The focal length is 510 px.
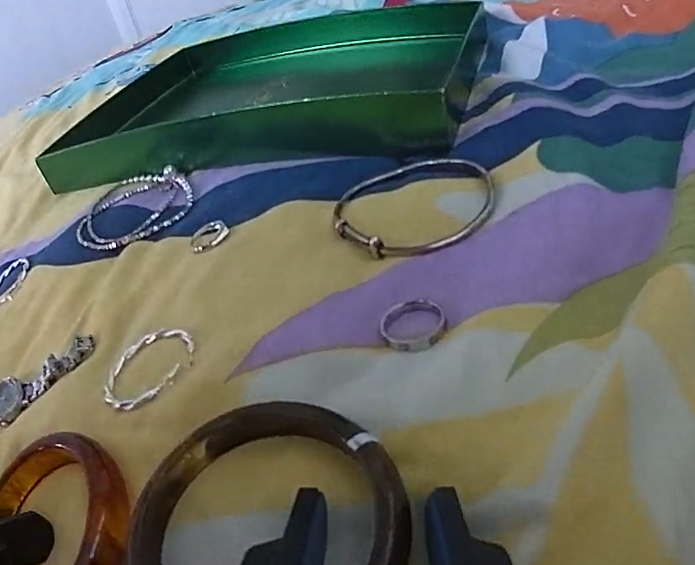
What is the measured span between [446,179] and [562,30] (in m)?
0.192

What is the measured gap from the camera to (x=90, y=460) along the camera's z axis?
0.140 metres

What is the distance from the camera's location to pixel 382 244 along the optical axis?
0.192 m

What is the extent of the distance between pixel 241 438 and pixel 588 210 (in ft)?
0.468

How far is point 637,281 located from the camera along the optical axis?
0.453 feet

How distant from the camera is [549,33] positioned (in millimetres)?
305

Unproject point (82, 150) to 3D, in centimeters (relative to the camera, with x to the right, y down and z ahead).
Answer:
(-17.9, -9.6, 30.3)

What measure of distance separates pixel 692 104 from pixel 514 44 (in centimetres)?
13.7

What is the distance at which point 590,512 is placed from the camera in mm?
90

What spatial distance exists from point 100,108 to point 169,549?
38.5cm

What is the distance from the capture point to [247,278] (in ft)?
0.656

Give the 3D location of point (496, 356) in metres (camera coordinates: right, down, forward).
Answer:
(0.041, 0.020, 0.133)

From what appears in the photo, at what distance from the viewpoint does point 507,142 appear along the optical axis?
221 mm

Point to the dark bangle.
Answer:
[274,530]

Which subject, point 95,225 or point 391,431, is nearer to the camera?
point 391,431

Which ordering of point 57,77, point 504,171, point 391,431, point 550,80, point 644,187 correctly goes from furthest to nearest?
point 57,77 → point 550,80 → point 504,171 → point 644,187 → point 391,431

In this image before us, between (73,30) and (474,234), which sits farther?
(73,30)

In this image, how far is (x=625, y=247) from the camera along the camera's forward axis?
153 mm
